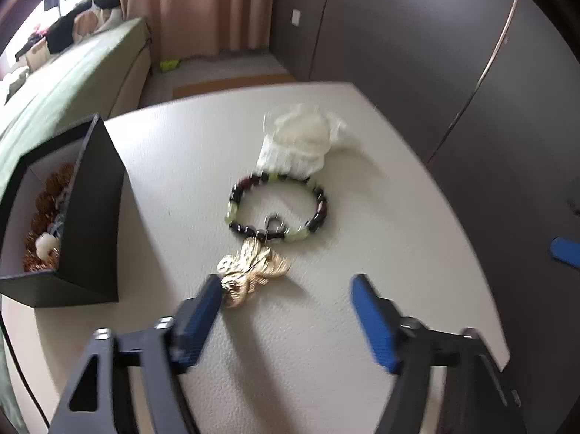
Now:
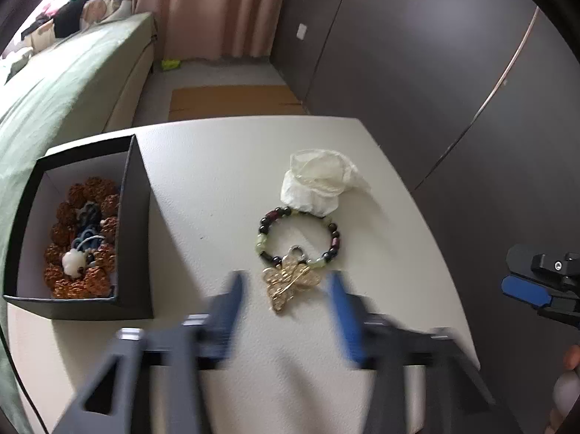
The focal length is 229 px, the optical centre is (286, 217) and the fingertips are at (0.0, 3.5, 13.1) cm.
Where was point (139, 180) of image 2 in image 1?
[105, 160]
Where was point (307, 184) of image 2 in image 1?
[286, 145]
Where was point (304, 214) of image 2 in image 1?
[284, 179]
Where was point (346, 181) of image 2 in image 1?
[332, 139]
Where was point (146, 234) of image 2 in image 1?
[115, 214]
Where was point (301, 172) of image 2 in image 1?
[279, 133]
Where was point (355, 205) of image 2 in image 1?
[347, 166]
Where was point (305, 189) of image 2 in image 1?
[283, 151]
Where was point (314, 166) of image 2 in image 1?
[293, 124]
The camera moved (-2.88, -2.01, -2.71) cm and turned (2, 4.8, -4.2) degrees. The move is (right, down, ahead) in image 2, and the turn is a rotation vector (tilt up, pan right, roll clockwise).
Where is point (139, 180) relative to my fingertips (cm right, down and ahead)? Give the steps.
Match in image 1: (105, 160)
Lens distortion: too large to triangulate
Depth by eye ≈ 13.9 cm
Right of the camera ≈ -10.6 cm
Down from the camera ≈ -2.6 cm
Offset = (right, down, depth) - fingertips = (-10.6, -2.6, 13.9) - (0.0, 3.5, 13.1) = (-10.6, -6.1, 0.8) cm
Between the fingers? no
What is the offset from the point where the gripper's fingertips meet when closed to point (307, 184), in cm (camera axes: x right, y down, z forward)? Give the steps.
Match in image 1: (286, 145)
Lens distortion: small
Without the rotation = (286, 145) rotated by (-2, -4.8, 4.2) degrees = (272, 153)
Parallax in x = 272 - 307 = -35 px
Pixels from centre = 272 - 286 = -14 px
Depth = (focal length × move right - pixels from centre × move ahead) / parallax = (229 × (-2.88) - (-14) × (-2.71)) / (-35) = (-659.52 - 37.94) / (-35) = -697.46 / (-35) = 19.9 cm
Right of the camera = (x - centre x) × depth / focal length = (307 - 286) × 19.9 / 229 = 1.8 cm
Down from the camera = (y - centre y) × depth / focal length = (184 - 217) × 19.9 / 229 = -2.9 cm
Offset = (right, down, depth) - fingertips = (1.8, -2.9, 19.9) - (0.0, 3.5, 13.1) = (1.8, -6.4, 6.8) cm
Between the fingers? no
